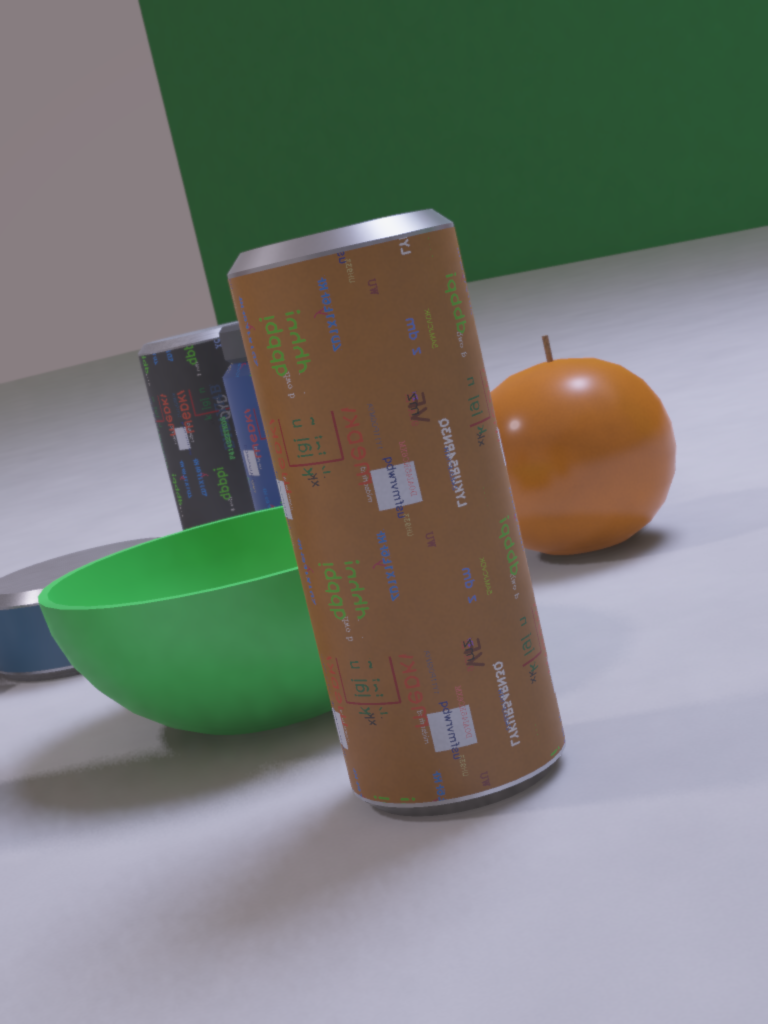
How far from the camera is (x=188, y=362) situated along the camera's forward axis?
0.752m

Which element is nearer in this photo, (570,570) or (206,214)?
(570,570)

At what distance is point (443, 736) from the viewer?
0.343m

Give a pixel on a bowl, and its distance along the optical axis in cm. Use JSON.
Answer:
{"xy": [200, 637], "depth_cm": 41.0}

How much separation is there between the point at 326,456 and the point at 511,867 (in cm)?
9.6

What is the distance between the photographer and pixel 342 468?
0.334m

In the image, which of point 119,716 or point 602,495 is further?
point 602,495

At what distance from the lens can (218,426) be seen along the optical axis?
756 millimetres

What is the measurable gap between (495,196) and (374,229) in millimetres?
3878

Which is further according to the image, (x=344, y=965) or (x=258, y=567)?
(x=258, y=567)

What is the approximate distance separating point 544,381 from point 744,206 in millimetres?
3027

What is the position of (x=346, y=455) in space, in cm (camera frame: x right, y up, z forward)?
(-0.8, 1.2, 33.3)

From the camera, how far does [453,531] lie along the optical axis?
0.337 meters

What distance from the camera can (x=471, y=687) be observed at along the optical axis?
342 mm

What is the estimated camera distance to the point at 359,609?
1.120ft

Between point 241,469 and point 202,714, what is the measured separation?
33.9 centimetres

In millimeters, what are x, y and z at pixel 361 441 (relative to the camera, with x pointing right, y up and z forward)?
(-5, 15, 332)

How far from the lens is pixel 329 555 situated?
342 millimetres
